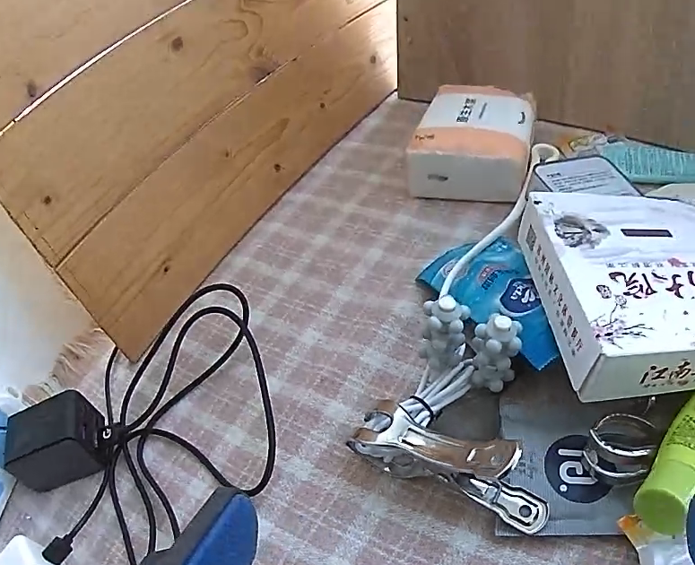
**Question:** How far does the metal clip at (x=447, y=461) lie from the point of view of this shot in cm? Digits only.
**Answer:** 23.0

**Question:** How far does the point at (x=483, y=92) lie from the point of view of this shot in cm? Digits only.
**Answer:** 42.0

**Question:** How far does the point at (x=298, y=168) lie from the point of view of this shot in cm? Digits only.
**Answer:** 46.6

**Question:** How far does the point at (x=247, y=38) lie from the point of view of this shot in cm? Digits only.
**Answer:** 40.6

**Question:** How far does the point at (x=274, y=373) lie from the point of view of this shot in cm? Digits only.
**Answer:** 32.7

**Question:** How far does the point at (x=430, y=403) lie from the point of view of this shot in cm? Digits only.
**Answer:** 26.7

